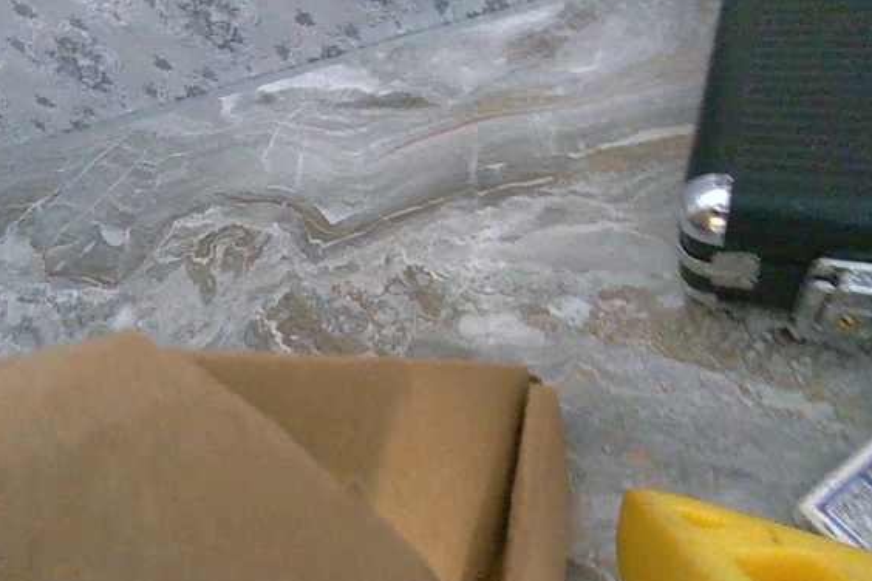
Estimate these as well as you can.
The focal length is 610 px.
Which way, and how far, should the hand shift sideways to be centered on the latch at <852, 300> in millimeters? 124 millimetres to the right
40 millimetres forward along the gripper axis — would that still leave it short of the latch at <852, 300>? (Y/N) Y
